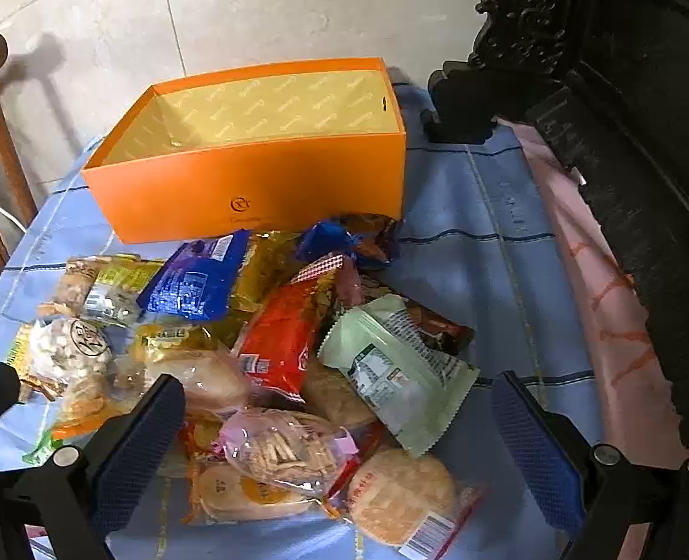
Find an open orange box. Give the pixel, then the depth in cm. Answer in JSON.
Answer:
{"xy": [252, 188], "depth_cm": 34.3}

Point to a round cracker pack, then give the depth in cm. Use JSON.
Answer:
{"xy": [399, 496], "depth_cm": 21.6}

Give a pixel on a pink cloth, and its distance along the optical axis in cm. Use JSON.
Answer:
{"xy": [602, 292], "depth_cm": 32.8}

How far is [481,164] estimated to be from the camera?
0.453 metres

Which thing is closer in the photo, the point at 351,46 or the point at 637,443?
the point at 637,443

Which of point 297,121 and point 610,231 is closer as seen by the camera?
point 610,231

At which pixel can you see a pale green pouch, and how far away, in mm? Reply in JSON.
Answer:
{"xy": [393, 373], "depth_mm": 246}

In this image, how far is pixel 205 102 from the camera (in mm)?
468

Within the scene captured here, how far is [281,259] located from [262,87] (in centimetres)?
27.4

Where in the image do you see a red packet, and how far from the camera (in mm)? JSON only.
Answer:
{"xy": [280, 336], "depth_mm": 262}

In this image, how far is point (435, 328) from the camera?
306 millimetres

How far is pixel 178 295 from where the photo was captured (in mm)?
317

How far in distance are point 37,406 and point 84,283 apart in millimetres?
145

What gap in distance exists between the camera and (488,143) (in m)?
0.481

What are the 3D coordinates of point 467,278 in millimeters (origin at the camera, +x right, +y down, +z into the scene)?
(117, -1, 349)

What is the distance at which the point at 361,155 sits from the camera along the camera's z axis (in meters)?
0.319

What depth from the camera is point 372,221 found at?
353 millimetres

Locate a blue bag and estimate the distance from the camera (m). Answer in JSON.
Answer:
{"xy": [197, 277], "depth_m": 0.316}

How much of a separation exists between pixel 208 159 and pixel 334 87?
23.7cm

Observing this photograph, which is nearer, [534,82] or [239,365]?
[239,365]

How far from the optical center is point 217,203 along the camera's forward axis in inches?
14.02

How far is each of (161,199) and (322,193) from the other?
0.165m

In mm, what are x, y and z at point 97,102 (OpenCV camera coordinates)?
(-444, -315, 518)
